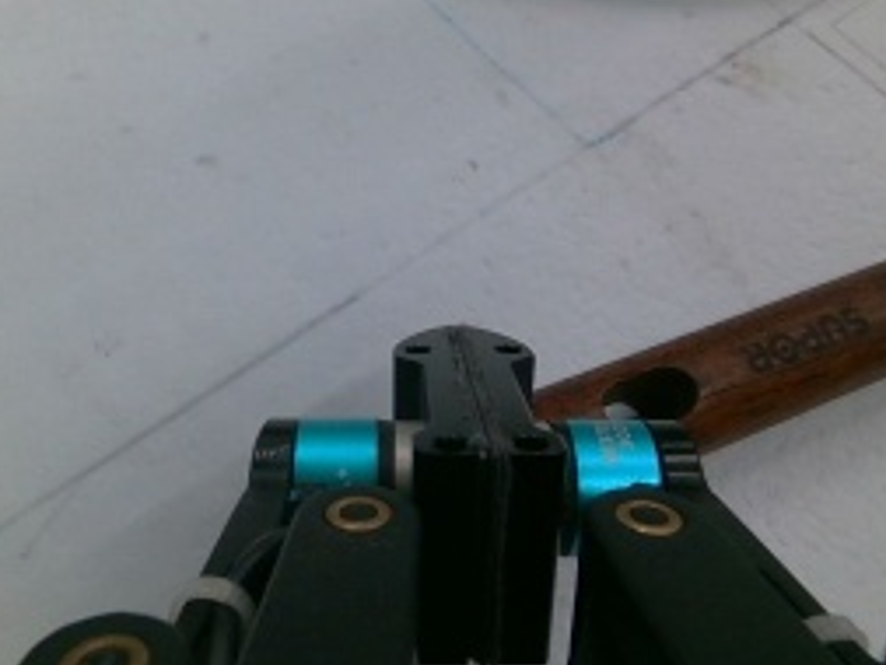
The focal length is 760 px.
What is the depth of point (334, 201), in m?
0.14
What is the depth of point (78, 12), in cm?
15.2
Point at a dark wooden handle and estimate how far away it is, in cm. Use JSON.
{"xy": [761, 365], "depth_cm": 11.5}
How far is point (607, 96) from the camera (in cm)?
15.2
